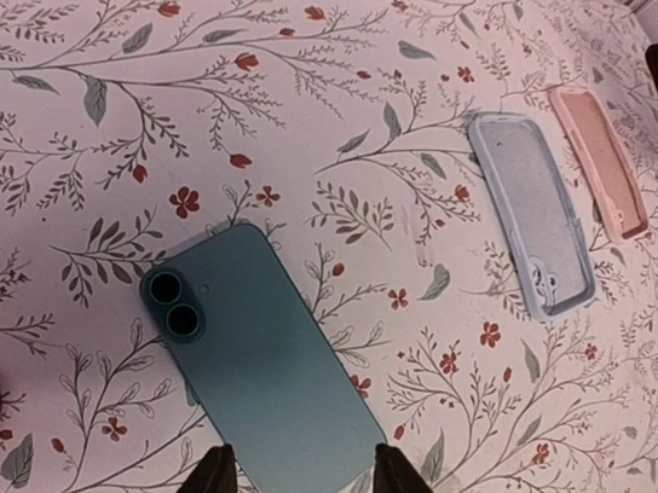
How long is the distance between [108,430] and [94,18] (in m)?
0.263

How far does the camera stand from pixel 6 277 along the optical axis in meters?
0.171

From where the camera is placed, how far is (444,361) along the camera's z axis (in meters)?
0.229

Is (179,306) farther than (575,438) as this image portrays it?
No

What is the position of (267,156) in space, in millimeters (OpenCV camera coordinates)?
(-35, -52, 232)

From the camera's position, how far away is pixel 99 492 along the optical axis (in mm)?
158

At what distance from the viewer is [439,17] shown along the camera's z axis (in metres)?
0.314

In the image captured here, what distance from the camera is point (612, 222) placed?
294mm

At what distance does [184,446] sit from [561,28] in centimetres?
53.1

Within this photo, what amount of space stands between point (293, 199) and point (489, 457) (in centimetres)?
19.7

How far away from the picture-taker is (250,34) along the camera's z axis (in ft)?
0.831

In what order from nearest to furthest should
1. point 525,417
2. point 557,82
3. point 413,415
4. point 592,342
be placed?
1. point 413,415
2. point 525,417
3. point 592,342
4. point 557,82

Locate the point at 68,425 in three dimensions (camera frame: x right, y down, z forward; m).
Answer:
(-0.129, 0.089, 0.163)

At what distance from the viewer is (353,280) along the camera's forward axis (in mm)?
226

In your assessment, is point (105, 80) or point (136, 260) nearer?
point (136, 260)

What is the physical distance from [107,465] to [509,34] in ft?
1.508

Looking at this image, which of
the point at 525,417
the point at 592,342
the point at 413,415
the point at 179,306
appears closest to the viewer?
the point at 179,306

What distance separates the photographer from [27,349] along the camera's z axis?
0.545 ft

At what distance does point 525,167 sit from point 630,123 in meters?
0.229

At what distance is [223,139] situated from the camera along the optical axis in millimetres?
227

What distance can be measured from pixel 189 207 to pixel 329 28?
0.170 metres

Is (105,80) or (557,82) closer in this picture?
(105,80)

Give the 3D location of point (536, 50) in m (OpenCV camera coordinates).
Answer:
(0.209, -0.196, 0.347)
